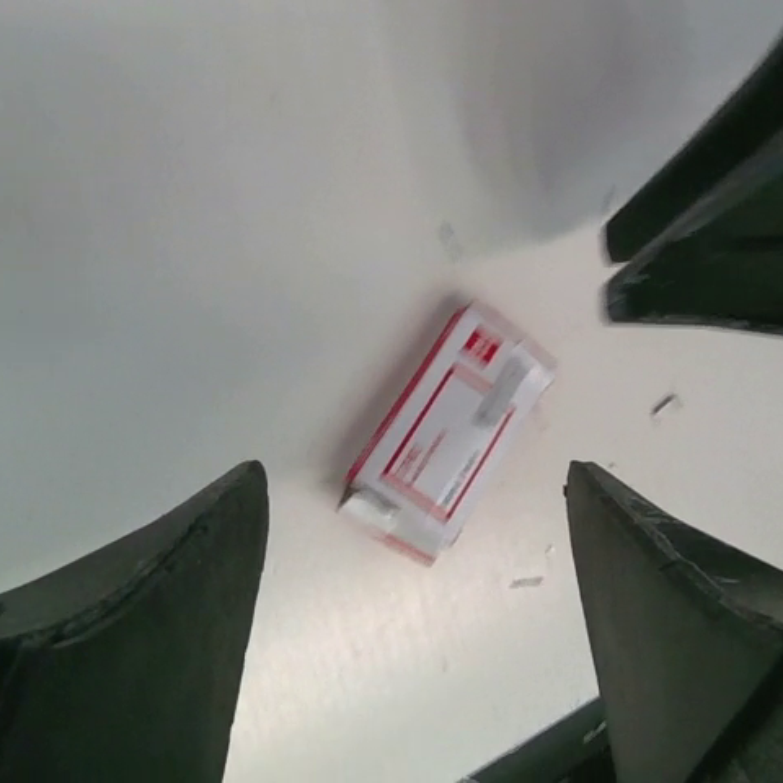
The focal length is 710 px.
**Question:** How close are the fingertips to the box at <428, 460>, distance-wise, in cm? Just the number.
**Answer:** 6.6

